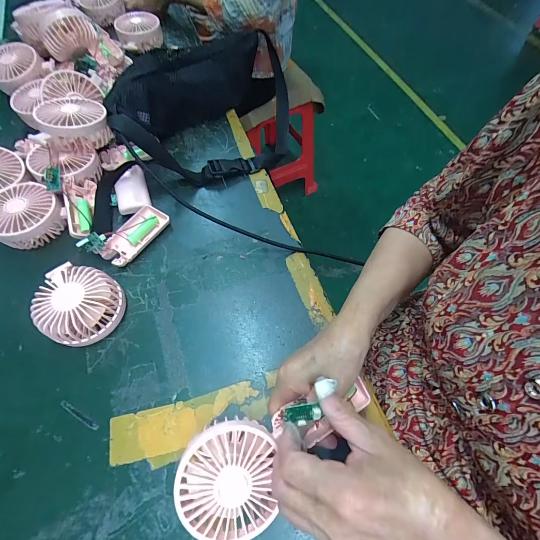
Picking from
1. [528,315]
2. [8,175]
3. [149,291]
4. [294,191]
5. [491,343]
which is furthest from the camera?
[294,191]

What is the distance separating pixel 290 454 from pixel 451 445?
0.165m

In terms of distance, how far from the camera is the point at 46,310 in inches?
12.67

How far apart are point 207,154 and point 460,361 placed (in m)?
0.455

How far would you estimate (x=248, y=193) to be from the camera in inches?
17.96

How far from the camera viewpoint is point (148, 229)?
0.413m

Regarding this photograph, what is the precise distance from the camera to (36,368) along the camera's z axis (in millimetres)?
334

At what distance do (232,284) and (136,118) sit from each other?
0.955ft

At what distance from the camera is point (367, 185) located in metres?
1.726

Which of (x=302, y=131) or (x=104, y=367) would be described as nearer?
(x=104, y=367)

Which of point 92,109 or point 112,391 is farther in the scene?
point 92,109

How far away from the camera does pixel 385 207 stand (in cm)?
183.0

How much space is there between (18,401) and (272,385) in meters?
0.266

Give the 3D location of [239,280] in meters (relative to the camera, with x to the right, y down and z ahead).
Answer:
(-0.039, 0.014, 0.383)

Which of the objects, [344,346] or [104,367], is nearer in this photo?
[344,346]

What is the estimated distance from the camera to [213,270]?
1.286 feet

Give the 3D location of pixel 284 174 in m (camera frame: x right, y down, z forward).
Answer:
(0.065, -0.422, 1.341)

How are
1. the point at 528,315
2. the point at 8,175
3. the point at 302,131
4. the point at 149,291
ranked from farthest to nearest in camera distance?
1. the point at 302,131
2. the point at 8,175
3. the point at 149,291
4. the point at 528,315

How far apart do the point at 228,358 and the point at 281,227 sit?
0.638 ft

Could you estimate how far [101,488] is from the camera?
0.913 ft

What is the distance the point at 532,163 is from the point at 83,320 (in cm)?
41.4

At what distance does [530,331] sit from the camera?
0.191 meters

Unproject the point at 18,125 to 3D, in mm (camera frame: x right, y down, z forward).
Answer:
(-442, -252, 549)
